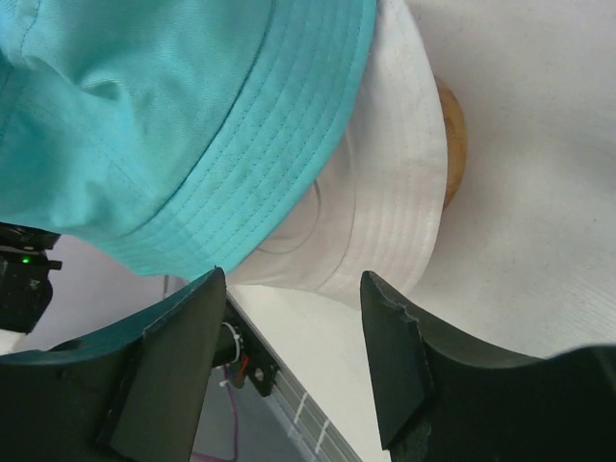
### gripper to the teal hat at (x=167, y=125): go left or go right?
Left

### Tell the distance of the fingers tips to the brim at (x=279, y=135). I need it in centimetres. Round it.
7 centimetres

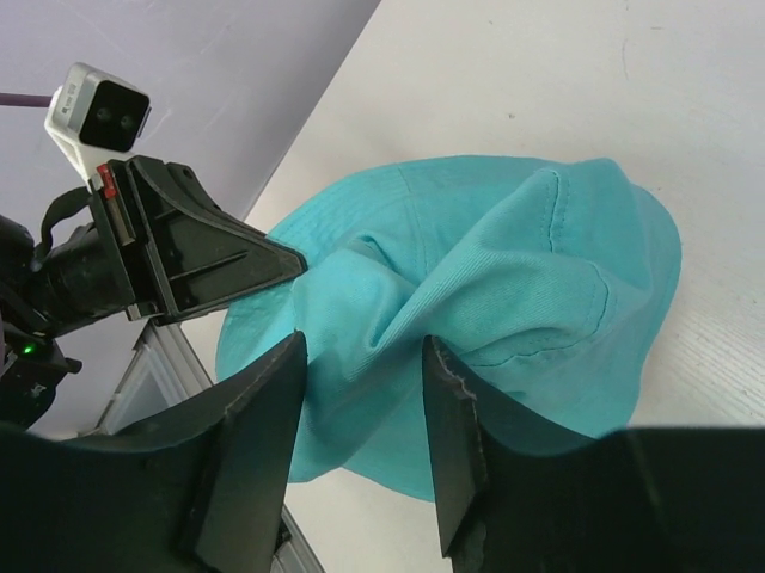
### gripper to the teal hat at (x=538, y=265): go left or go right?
Right

